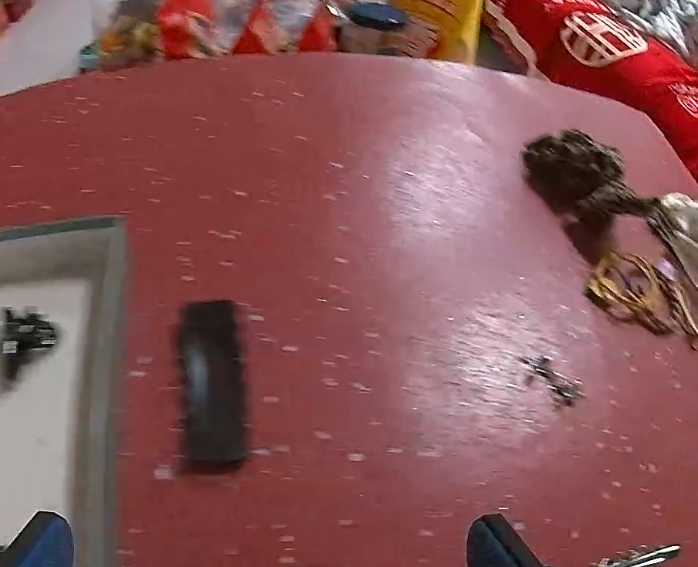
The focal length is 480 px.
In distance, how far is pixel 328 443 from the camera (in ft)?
0.658

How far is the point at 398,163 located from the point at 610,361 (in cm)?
18.9

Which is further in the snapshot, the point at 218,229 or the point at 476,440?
the point at 218,229

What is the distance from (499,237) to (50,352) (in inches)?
10.64

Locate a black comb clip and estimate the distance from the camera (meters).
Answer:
(215, 393), 0.202 meters

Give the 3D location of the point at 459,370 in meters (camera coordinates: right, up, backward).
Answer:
(0.057, -0.042, -0.234)

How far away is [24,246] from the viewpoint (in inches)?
8.35

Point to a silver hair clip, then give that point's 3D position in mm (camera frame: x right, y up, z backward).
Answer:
(631, 563), at (150, -126, -178)

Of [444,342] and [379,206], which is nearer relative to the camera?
[444,342]

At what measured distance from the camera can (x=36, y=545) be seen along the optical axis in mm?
70

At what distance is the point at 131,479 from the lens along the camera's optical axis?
17.6 centimetres

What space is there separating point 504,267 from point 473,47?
614 mm

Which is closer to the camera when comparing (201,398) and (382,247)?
(201,398)

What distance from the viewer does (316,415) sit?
20.8 centimetres

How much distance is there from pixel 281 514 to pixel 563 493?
139 mm

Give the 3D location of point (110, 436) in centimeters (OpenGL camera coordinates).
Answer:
(-9.8, -6.1, -17.1)

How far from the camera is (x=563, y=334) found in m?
0.261

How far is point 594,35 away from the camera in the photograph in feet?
3.701

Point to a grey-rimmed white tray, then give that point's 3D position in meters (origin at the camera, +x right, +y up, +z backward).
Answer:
(110,347), at (-0.102, -0.025, -0.185)

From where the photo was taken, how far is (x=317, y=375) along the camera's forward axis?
22.0 centimetres
